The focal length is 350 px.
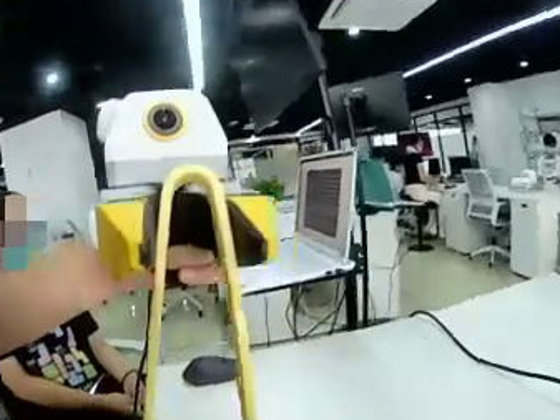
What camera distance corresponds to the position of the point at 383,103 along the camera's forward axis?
6.135 feet

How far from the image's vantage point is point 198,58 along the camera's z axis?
11.763ft

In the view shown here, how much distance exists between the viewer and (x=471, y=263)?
3.444 meters

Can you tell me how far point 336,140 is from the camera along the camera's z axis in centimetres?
87.1

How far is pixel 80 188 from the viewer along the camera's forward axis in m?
4.243

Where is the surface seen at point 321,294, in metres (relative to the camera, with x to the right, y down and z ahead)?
(0.331, 0.630, 2.626)

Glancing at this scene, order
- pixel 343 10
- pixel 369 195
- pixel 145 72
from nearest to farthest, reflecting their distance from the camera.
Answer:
pixel 369 195 < pixel 343 10 < pixel 145 72

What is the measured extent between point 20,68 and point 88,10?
48.05 inches

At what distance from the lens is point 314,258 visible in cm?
82.1

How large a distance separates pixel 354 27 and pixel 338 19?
285mm

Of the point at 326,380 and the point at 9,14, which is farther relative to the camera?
the point at 9,14

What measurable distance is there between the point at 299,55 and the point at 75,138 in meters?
4.719

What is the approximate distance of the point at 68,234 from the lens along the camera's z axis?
3.723m

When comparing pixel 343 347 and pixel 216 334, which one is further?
pixel 216 334

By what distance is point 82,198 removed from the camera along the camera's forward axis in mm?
4255

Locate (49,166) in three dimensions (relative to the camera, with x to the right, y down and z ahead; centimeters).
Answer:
(-299.0, -71.5, 392.8)

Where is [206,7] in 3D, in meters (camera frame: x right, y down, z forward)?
(-0.532, -1.957, 2.893)

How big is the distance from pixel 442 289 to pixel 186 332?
221.2cm

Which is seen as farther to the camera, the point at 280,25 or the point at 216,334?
the point at 216,334

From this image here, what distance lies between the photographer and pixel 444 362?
1.695ft

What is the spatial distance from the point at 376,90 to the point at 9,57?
11.016 feet

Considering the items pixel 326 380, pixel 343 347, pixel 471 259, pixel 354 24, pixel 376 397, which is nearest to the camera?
pixel 376 397

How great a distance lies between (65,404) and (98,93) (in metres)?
4.611
